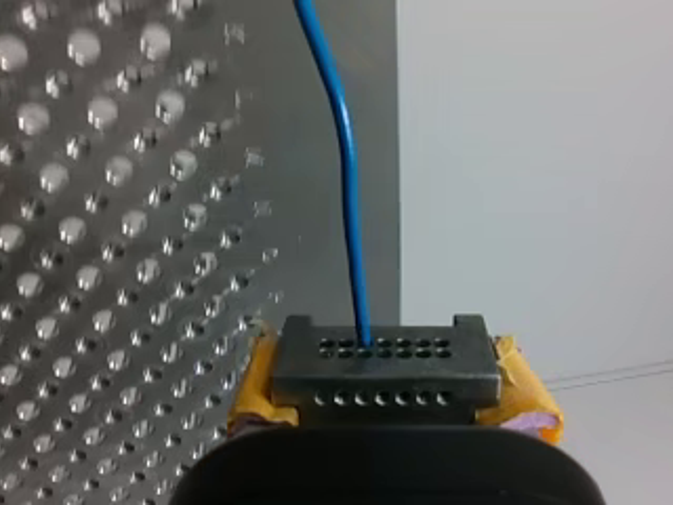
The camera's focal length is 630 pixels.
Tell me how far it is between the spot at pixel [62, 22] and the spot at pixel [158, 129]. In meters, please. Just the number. 0.038
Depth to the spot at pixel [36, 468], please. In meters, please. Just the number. 0.277
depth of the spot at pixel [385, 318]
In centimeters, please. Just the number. 25.9
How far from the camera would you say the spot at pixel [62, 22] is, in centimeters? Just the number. 18.4
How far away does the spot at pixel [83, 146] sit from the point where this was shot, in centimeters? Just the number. 20.4
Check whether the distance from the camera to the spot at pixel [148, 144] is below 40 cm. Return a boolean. true
